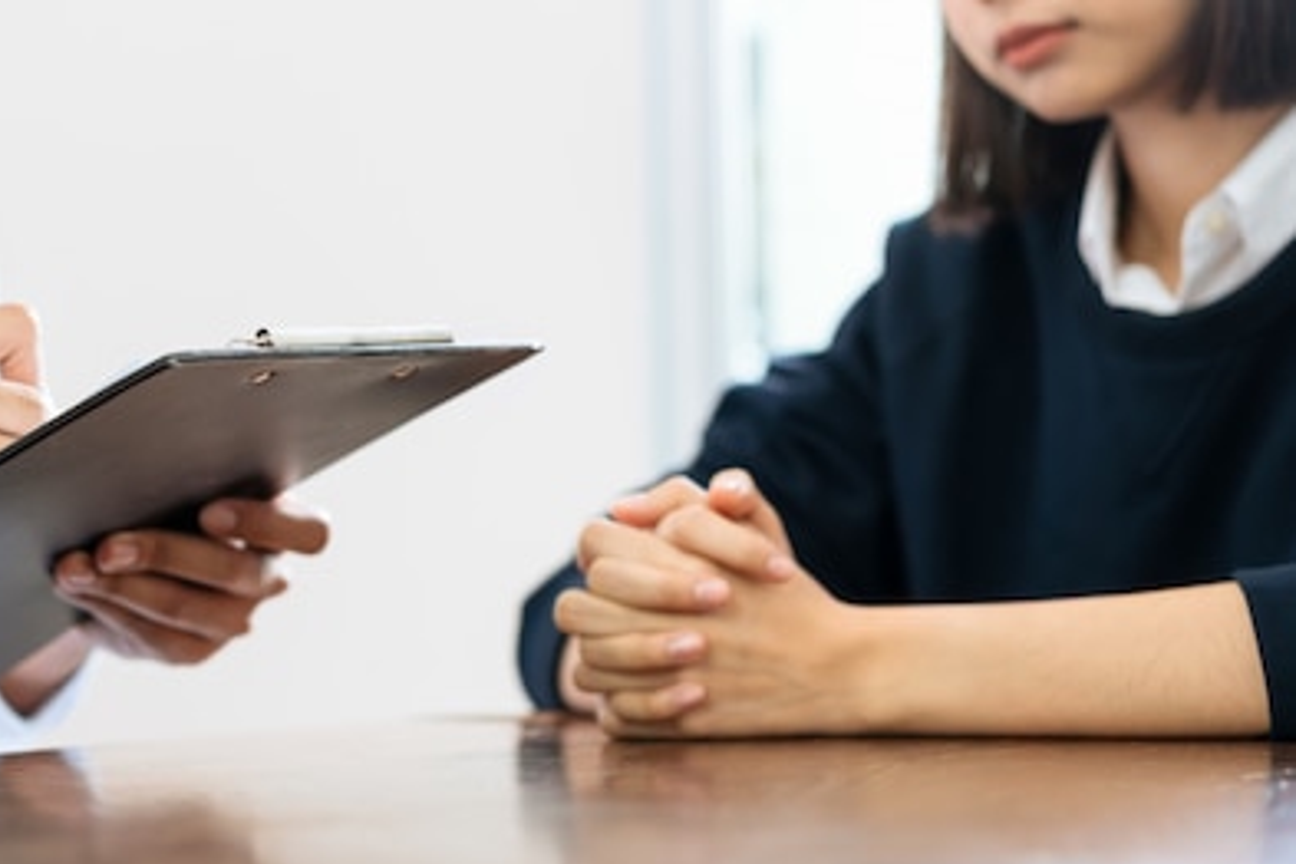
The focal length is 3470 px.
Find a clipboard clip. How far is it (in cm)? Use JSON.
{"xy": [347, 338], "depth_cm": 113.2}
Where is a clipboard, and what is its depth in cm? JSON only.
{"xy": [47, 509], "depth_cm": 119.8}
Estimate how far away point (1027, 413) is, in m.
1.505
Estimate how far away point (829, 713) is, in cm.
123.2
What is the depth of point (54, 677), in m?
1.558
